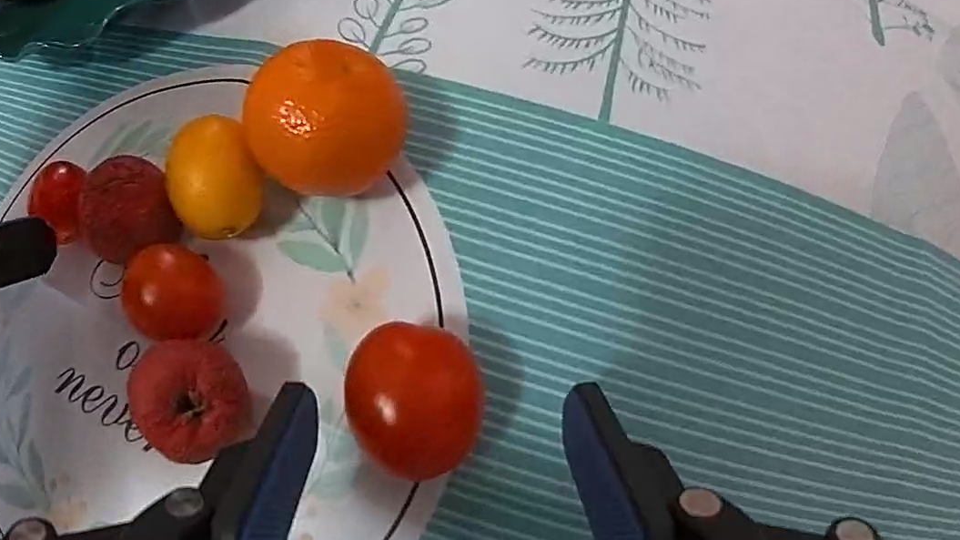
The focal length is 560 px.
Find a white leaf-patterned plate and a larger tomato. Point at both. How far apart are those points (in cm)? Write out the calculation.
White leaf-patterned plate: at (11, 442), depth ≈ 14.5 cm
Larger tomato: at (412, 400), depth ≈ 11.7 cm
Offset in the image plane ≈ 15.0 cm
Depth offset = 14.5 - 11.7 = 2.8 cm
Distance = sqrt(offset in the image plane^2 + depth offset^2) = sqrt(15.0^2 + 2.8^2) = 15.3 cm
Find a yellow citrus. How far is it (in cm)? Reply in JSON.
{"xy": [213, 176], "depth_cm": 14.0}
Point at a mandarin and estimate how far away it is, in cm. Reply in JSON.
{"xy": [324, 117], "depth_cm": 13.2}
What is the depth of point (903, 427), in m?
0.123
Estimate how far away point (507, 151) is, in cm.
16.4
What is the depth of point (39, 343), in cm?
15.6
